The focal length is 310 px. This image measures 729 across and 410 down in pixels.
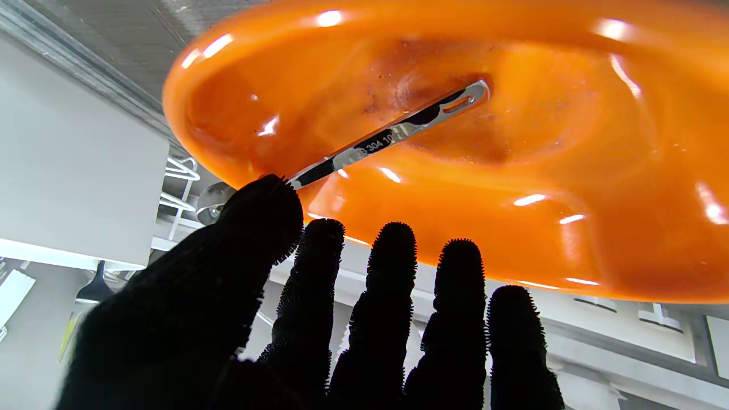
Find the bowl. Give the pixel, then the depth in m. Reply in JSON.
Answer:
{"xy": [512, 187], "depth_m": 0.149}

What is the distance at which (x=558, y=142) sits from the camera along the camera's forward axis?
0.12 m

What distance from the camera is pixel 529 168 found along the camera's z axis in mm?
136

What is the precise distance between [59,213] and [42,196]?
1.1 cm

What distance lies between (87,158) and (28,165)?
0.093 ft

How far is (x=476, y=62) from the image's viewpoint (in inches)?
3.80

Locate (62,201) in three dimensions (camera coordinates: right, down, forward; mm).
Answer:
(-149, -8, 156)

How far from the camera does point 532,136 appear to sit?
0.392ft

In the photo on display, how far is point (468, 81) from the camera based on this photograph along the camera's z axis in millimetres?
103

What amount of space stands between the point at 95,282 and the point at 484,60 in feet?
0.86

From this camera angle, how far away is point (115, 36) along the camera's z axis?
152 millimetres

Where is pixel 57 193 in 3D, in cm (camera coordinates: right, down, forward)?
(-15.0, -1.2, 15.4)

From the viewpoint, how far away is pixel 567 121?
107 mm

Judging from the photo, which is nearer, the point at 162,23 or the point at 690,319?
the point at 162,23

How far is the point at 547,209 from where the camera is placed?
0.473 ft

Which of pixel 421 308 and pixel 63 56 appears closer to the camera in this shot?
pixel 63 56

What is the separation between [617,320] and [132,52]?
0.49 metres
